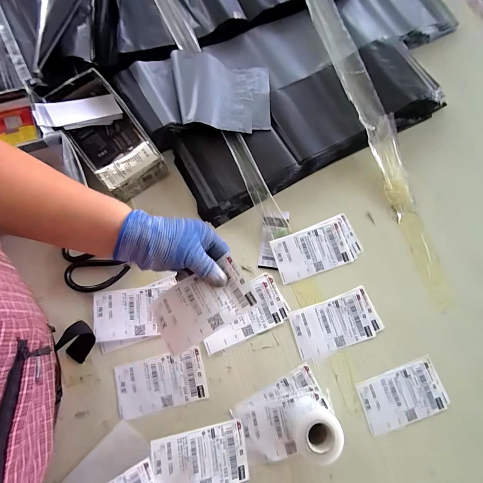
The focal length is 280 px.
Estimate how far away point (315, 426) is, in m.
0.364
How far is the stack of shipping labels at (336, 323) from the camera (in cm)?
46.4
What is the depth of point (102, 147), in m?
0.449
